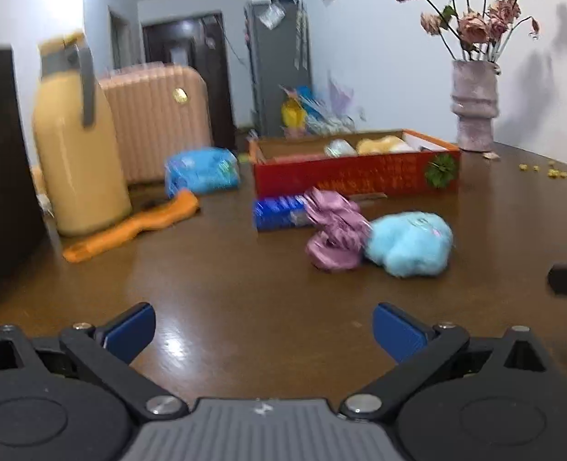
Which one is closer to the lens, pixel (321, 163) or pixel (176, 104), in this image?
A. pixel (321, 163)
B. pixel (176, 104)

A

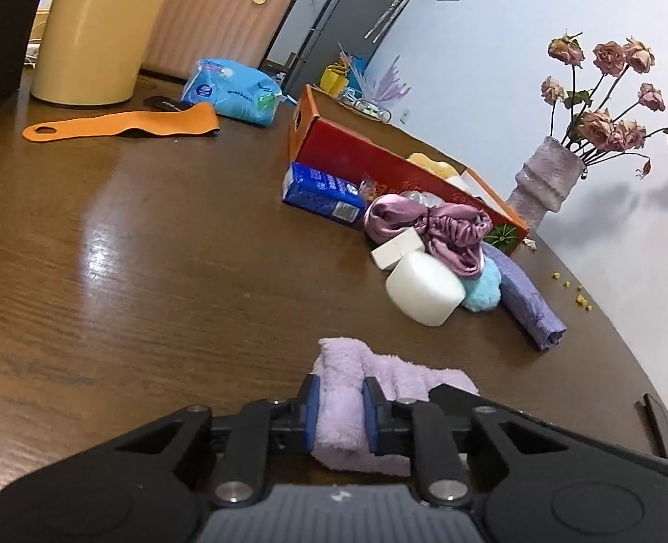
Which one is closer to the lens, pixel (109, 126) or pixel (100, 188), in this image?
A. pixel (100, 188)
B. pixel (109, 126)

A

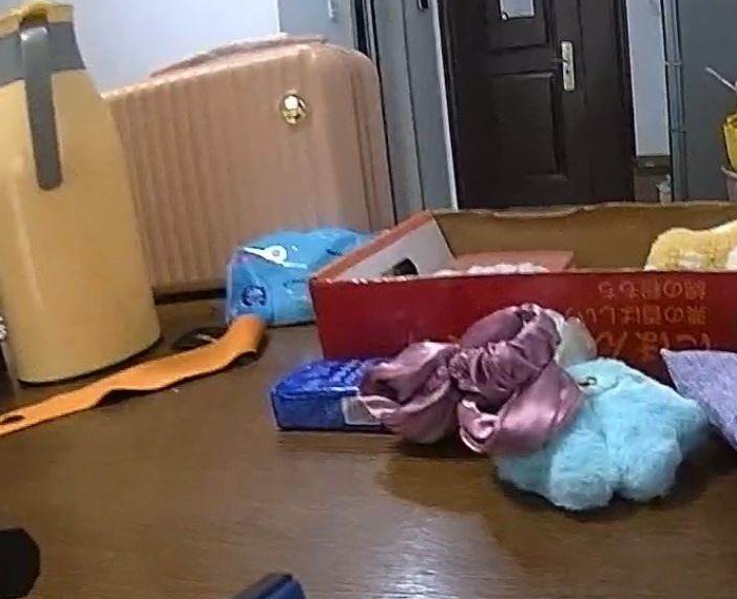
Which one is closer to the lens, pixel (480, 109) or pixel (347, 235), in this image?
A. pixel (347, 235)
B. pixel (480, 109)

A

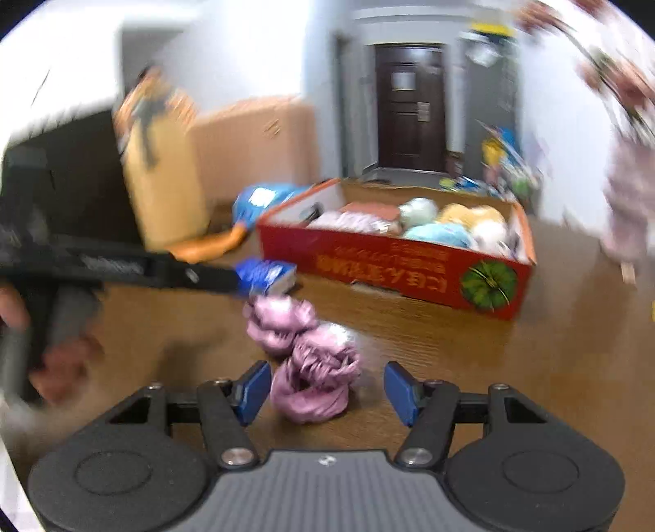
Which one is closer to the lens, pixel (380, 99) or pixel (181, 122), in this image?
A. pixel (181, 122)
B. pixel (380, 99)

A

